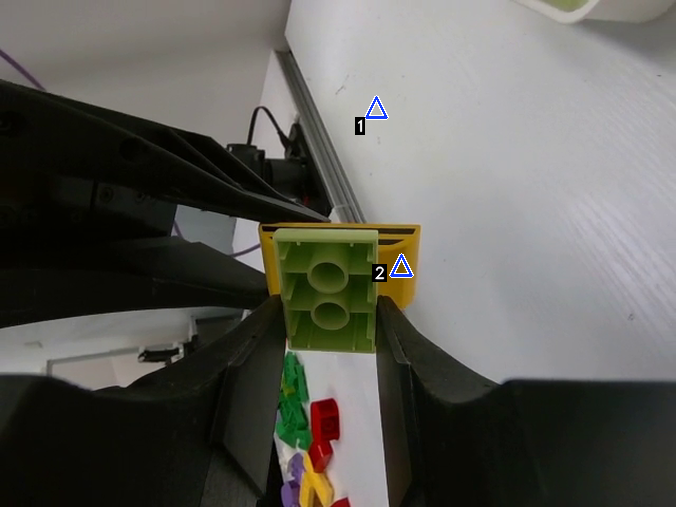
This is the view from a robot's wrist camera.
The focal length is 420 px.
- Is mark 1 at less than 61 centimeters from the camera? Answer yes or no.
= Yes.
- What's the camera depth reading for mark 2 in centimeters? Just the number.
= 15
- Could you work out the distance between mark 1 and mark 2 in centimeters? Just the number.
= 36
